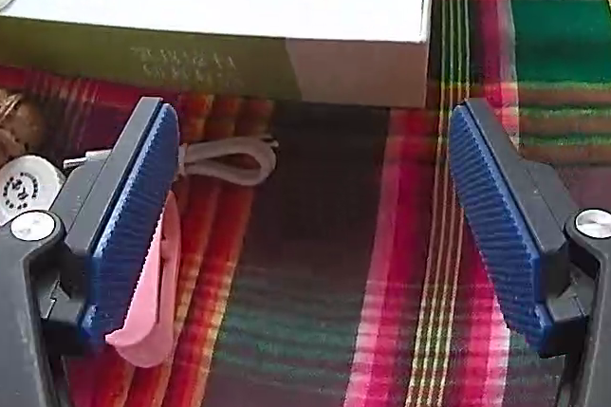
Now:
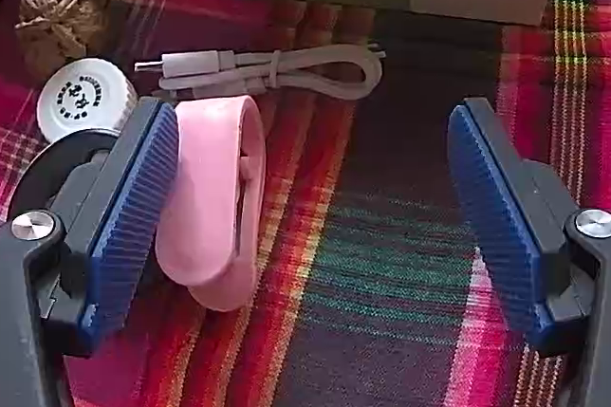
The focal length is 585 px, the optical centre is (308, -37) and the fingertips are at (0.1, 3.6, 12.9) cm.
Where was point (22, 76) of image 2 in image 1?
out of view
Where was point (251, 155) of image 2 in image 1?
[168, 237]
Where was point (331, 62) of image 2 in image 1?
[230, 153]
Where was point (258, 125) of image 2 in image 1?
[174, 210]
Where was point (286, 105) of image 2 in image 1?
[195, 191]
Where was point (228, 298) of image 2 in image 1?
[152, 356]
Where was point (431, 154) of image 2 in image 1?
[321, 231]
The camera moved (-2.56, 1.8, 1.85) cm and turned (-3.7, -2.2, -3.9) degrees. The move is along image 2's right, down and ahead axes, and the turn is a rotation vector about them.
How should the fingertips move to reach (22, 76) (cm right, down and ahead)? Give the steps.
In image 1: out of view, so can't triangulate
Estimated depth: about 16.6 cm
Right of the camera: about -9.0 cm
Down from the camera: about 3.5 cm
From the fingertips = (right, down, depth) - fingertips = (-9.0, 3.5, 16.6) - (0.1, 3.6, 12.9) = (-9.1, -0.1, 3.7) cm
Between the fingers? no
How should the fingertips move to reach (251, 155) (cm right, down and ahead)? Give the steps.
In image 1: (168, 237)
Lens distortion: too large to triangulate
Estimated depth: about 13.2 cm
Right of the camera: about -1.3 cm
Down from the camera: about 4.5 cm
From the fingertips = (right, down, depth) - fingertips = (-1.3, 4.5, 13.2) - (0.1, 3.6, 12.9) = (-1.4, 0.9, 0.3) cm
Between the fingers? yes
